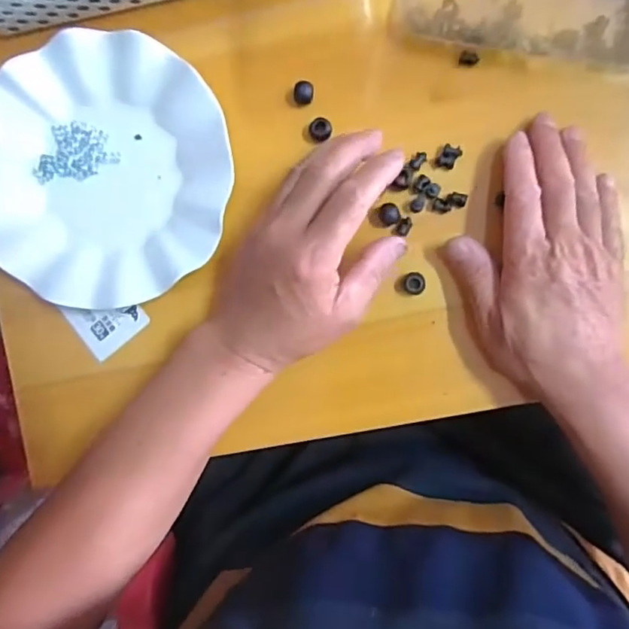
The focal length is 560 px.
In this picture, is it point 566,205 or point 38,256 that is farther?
point 38,256

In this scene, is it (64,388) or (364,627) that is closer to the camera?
(364,627)

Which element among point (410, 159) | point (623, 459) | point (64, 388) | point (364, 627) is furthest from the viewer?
point (64, 388)

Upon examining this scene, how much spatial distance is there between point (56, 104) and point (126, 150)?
0.185ft

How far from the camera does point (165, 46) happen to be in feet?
1.232

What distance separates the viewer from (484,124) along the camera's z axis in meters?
0.375

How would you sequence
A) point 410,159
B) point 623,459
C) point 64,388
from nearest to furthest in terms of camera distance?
point 623,459 < point 410,159 < point 64,388

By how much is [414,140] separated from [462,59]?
6.1 centimetres

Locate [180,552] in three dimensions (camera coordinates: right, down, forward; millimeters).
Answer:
(-104, 185, 436)

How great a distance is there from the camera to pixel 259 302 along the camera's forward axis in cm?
33.2

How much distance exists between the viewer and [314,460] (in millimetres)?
454

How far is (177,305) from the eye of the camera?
15.89 inches

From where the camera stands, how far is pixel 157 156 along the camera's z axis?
1.303ft

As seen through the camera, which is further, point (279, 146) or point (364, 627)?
point (279, 146)

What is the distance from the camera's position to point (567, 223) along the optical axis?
34.0 cm

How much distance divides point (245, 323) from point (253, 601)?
0.154 m

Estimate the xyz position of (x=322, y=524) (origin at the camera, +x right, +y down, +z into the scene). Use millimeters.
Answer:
(5, 133, 356)

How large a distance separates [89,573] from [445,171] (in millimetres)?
336

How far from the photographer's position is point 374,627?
27.2 cm

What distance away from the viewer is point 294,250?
1.021 feet

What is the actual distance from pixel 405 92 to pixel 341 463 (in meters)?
0.278

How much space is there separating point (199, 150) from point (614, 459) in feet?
1.065

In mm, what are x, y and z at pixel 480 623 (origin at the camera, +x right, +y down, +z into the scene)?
(81, 150, 273)
